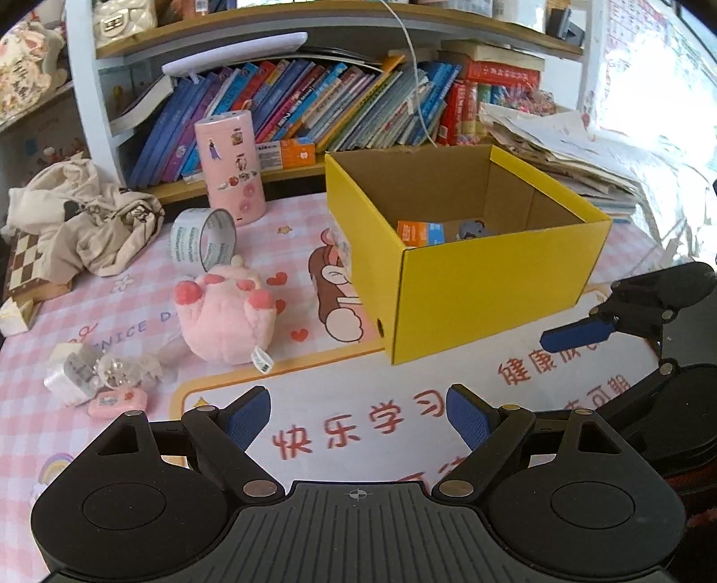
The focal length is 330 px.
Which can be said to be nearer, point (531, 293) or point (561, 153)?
point (531, 293)

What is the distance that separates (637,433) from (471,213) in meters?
0.420

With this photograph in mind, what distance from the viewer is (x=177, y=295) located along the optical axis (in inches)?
9.28

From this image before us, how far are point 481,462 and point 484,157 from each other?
1.443ft

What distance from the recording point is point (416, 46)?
55.9 cm

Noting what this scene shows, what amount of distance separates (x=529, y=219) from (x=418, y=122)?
13.60 inches

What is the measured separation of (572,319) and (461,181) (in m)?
0.234

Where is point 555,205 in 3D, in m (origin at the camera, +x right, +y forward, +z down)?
(0.223, 0.324, -0.120)

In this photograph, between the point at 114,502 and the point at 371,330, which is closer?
the point at 114,502

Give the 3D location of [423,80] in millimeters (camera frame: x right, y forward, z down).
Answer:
(119, 519, -434)

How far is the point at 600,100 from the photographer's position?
0.800 m

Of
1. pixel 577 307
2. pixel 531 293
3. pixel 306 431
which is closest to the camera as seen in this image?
pixel 306 431

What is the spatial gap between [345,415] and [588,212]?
1.018 ft

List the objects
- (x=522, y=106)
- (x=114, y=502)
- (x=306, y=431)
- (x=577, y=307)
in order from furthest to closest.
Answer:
(x=522, y=106) > (x=577, y=307) > (x=306, y=431) > (x=114, y=502)

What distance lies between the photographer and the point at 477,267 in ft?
0.762

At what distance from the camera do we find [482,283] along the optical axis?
0.246m

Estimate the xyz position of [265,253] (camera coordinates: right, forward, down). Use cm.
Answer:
(-12.1, 40.9, -7.2)

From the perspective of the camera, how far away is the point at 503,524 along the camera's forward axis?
0.047 metres

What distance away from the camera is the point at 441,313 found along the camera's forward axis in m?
0.255

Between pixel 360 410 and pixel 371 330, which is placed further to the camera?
pixel 371 330

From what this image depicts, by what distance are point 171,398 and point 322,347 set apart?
0.147m

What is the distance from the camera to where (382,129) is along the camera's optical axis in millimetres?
571

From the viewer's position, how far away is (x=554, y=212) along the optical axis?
0.330 metres
